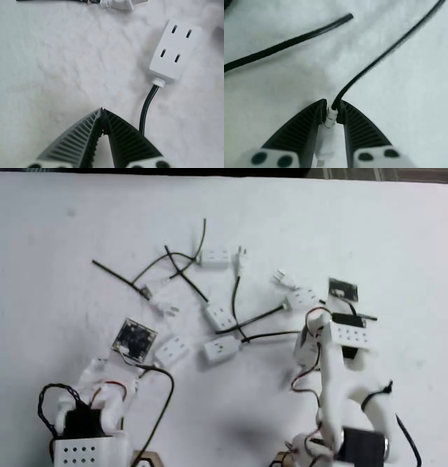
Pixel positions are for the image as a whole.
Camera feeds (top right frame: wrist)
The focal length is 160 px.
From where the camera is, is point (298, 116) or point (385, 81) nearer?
point (298, 116)

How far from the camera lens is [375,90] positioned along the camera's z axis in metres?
0.137

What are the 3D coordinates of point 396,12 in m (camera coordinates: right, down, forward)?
(0.044, -0.048, 0.111)

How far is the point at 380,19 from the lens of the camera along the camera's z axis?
11.4cm

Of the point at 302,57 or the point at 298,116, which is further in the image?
the point at 302,57

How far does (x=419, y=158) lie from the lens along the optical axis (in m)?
0.162

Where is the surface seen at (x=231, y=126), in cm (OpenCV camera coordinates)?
(-10.7, 4.7, 16.6)

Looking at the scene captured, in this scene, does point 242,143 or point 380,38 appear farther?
point 242,143

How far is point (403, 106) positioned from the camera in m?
0.141

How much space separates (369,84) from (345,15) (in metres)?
0.058

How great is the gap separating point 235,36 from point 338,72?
3.41 inches

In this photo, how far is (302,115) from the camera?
0.108 metres

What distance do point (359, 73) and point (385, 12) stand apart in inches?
1.90

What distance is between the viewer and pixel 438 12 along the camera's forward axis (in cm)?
10.9

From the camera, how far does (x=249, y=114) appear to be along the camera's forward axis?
0.158 m

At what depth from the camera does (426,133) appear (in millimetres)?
150

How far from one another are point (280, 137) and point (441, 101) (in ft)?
0.431
